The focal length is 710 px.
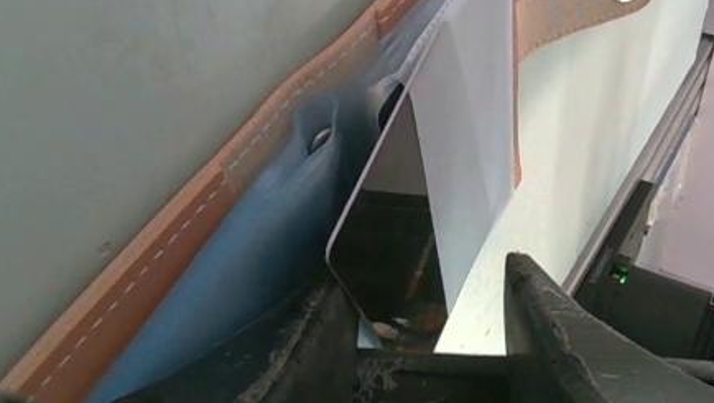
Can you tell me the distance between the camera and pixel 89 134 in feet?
0.305

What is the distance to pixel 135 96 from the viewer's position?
0.097 m

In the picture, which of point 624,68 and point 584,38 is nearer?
point 584,38

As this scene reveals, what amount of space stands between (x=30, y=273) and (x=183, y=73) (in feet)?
0.108

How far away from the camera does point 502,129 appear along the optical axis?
0.178 metres

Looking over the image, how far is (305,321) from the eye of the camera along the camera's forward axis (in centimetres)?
10.4

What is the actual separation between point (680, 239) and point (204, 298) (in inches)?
29.05

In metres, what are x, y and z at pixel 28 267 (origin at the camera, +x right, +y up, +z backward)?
(-0.040, -0.008, -0.092)

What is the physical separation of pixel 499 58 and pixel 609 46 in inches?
6.42

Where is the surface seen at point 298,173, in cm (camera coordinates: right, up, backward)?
(-0.9, 0.5, -11.9)

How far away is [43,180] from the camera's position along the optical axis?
0.090 meters

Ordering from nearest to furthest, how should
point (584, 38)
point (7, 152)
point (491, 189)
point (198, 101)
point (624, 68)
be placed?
point (7, 152)
point (198, 101)
point (491, 189)
point (584, 38)
point (624, 68)

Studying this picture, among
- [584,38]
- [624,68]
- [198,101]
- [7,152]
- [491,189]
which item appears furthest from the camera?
[624,68]

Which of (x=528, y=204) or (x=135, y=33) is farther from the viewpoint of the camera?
(x=528, y=204)

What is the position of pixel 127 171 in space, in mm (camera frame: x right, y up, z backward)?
(-31, 4, -100)

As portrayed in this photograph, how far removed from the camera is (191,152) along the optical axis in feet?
0.357

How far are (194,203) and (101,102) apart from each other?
0.83 inches

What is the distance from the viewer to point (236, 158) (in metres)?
0.113

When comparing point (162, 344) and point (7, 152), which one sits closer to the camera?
point (7, 152)

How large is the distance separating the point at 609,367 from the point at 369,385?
0.072 meters

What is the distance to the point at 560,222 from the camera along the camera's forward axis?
31.8 cm

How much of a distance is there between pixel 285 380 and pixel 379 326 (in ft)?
0.214

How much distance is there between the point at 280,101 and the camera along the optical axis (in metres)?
0.118
